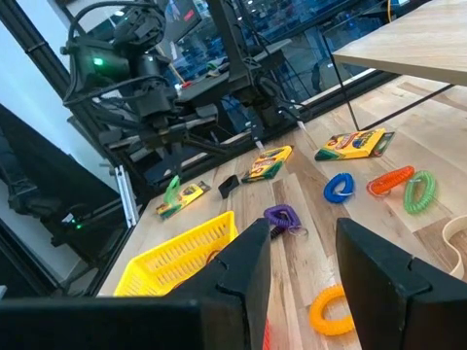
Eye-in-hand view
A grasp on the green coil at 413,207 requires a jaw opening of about 3 cm.
